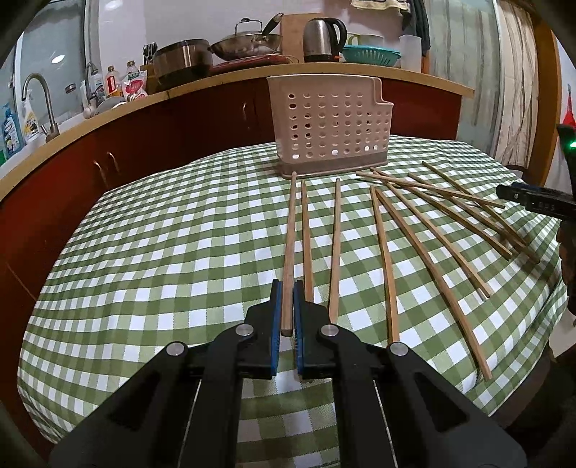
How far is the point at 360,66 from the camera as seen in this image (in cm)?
50.6

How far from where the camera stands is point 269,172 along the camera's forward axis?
334 millimetres

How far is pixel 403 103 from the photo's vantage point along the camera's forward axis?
1.840 ft

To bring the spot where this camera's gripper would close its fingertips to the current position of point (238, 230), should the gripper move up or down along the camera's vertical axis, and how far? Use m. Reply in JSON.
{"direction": "up", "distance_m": 0.037}

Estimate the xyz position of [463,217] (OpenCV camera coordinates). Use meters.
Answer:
(0.213, -0.018, 0.207)

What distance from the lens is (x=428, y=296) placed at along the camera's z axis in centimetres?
14.6

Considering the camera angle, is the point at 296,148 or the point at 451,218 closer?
the point at 451,218

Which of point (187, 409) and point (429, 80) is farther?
point (429, 80)

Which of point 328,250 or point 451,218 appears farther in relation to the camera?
point 451,218

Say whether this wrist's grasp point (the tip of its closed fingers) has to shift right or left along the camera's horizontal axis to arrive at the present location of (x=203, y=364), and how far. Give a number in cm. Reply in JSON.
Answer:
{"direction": "left", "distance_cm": 2.7}

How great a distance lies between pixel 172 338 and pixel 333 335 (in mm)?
125

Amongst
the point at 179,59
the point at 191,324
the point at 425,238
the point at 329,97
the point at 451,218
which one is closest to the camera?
the point at 191,324

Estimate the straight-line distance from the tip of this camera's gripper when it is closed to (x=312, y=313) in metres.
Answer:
0.04

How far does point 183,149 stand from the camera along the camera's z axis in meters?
0.81

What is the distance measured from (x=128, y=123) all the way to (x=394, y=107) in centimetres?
86.0

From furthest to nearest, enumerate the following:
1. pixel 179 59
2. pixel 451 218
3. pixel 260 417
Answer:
pixel 179 59 > pixel 451 218 > pixel 260 417

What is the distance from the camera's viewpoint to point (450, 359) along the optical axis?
102 mm

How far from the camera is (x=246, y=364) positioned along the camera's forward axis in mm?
61

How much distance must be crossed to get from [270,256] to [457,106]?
0.81 metres

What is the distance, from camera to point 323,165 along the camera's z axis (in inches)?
12.02

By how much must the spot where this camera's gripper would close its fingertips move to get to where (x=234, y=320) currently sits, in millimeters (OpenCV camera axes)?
(-38, 28, 17)

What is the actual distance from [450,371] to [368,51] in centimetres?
104.1

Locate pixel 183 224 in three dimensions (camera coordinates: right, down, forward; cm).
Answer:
(-12.5, -1.0, 24.5)

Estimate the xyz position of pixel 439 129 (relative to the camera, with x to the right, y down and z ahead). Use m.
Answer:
(0.531, -0.361, 0.581)

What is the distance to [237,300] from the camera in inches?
6.32

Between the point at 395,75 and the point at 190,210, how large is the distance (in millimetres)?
684

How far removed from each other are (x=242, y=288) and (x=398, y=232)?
0.16 metres
